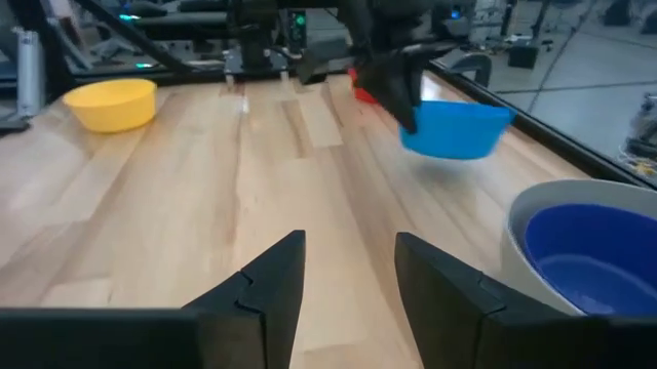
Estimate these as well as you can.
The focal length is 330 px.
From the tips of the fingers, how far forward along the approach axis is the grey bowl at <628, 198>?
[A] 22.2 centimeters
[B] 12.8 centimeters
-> B
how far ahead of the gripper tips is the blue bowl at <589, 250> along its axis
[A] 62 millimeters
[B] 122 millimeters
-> B
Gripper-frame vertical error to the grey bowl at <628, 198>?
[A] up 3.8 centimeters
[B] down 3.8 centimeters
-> B
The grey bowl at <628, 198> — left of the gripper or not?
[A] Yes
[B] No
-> B
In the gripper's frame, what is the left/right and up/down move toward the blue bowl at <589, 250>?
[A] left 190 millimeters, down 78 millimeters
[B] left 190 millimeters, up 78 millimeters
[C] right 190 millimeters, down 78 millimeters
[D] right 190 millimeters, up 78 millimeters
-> C
